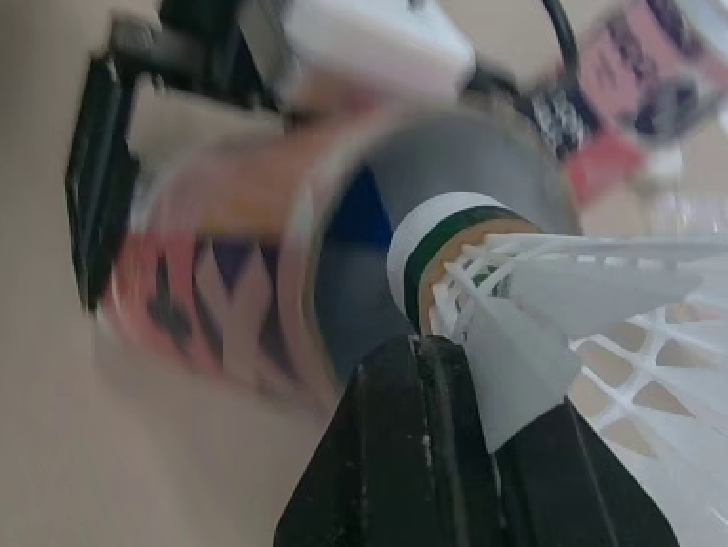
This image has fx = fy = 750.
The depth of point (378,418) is 0.067 meters.
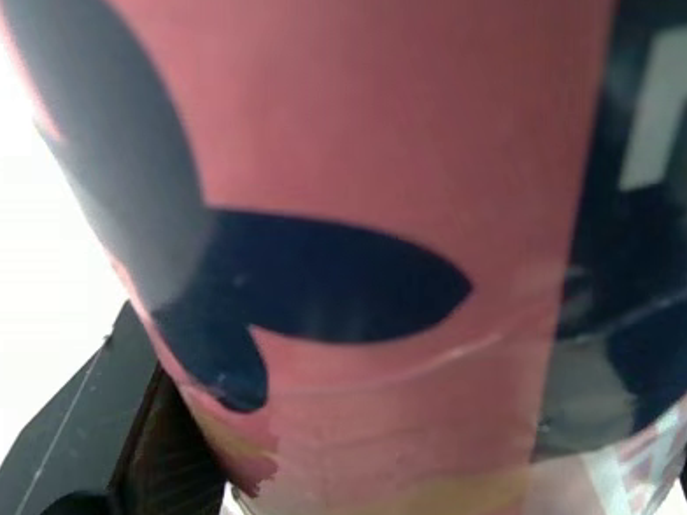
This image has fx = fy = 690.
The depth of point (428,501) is 0.060 meters.
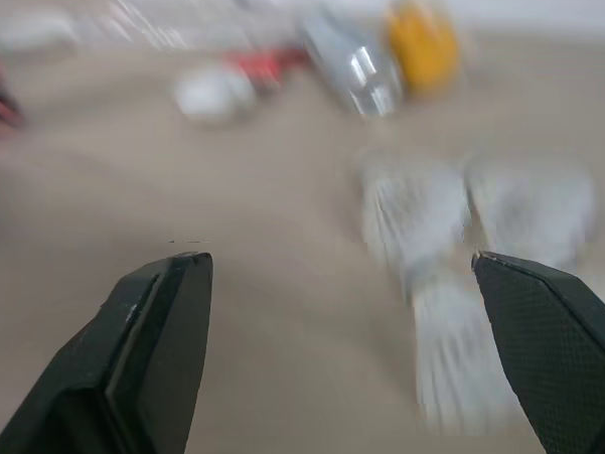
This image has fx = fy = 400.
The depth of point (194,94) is 0.333 meters.
